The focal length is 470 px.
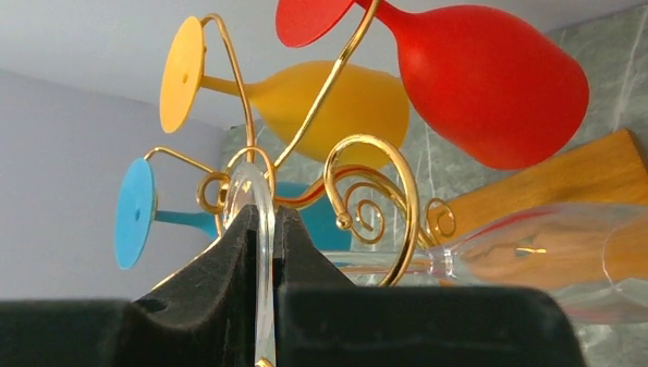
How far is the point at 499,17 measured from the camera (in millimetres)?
248

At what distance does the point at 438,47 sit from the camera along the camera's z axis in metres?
0.239

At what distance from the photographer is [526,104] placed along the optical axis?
25.4 centimetres

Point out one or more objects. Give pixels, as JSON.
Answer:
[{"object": "clear wine glass", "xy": [584, 267]}, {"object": "rack", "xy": [371, 191]}, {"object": "yellow glass", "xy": [333, 108]}, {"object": "red glass", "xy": [475, 81]}]

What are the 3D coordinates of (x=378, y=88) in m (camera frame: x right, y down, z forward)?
(0.040, -0.071, 0.351)

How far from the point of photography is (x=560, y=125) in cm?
26.7

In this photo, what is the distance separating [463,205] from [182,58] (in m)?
0.325

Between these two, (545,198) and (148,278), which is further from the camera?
(148,278)

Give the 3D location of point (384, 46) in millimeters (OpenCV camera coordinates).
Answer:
(72, -163, 559)

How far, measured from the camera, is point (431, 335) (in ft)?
0.110

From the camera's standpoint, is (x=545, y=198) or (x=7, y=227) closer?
(x=545, y=198)

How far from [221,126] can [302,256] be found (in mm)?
954

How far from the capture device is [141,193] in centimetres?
30.6

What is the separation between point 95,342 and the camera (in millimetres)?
32

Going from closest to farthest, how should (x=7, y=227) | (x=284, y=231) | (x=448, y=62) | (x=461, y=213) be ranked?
(x=284, y=231), (x=448, y=62), (x=461, y=213), (x=7, y=227)

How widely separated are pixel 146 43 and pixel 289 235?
1.968 ft

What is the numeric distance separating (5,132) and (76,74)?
0.520 ft

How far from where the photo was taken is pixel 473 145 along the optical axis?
0.276 m
